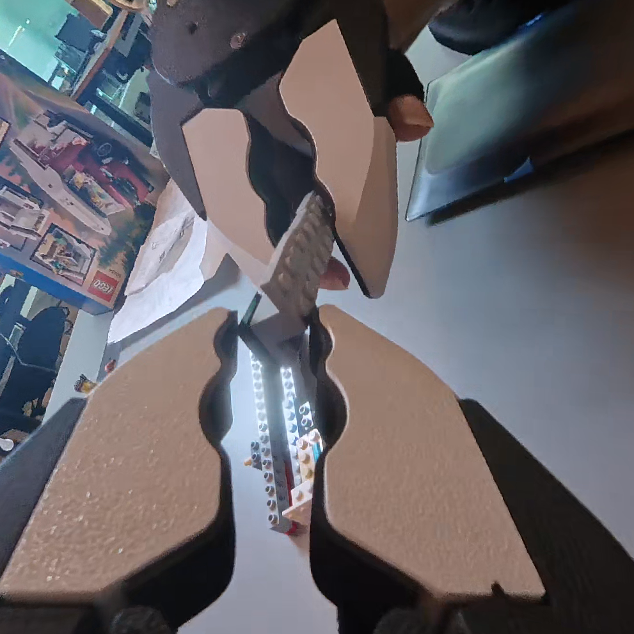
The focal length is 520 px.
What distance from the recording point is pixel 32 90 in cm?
60.5

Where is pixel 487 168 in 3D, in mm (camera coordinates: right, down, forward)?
(83, -73, 273)

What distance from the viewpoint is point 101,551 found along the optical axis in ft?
0.209

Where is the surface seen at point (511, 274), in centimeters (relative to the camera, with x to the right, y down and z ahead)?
(8.7, -1.8, 24.5)

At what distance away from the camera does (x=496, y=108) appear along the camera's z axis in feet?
0.937

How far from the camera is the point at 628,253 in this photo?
0.212m

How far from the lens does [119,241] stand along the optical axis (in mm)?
653

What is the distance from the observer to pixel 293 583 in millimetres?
242

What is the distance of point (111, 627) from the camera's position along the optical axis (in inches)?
2.26

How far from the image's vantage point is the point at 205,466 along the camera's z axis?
3.08 inches

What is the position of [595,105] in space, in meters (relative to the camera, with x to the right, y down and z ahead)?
(0.120, -0.091, 0.244)

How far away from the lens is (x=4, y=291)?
2141 mm
